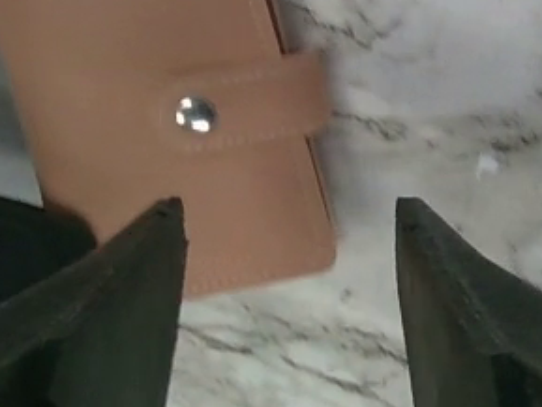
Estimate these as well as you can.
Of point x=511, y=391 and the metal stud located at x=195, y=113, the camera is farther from the metal stud located at x=195, y=113.
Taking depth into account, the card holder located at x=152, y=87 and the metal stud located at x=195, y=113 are 14mm apart.
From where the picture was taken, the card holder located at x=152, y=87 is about 190mm away.
